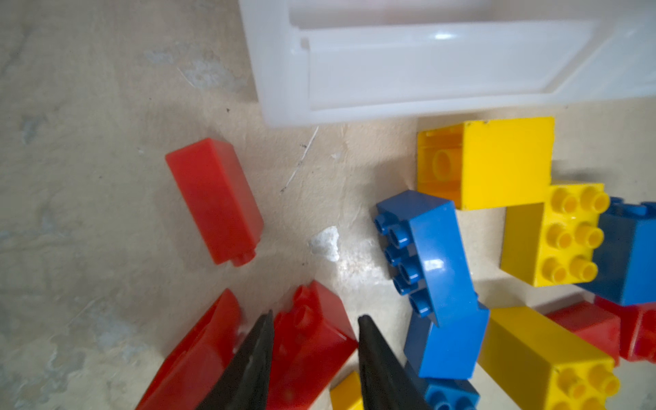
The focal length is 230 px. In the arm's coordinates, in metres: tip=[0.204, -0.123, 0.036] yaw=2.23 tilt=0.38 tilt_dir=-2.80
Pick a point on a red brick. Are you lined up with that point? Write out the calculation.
Red brick: pixel (312, 341)
Where the gripper would land: (315, 331)
Error right in the picture: about -0.002 m
Error up in the picture: about 0.002 m
Picture right, in the arm's axes = (cos(yaw), sin(yaw)) = (cos(2.23), sin(2.23)) = (-0.612, 0.790)
Picture up, in the arm's axes = (-sin(yaw), cos(yaw)) = (-0.790, -0.612)
Move = error right * picture right + error up * picture up = -0.002 * (-0.612, 0.790) + 0.002 * (-0.790, -0.612) = (0.000, -0.003) m
Target = tip + move = (0.204, -0.123) + (0.000, -0.003) = (0.204, -0.126) m
Length of the move = sqrt(0.000^2 + (-0.003)^2) = 0.003 m
Lined up (within 0.02 m)? 0.003 < 0.02, so yes
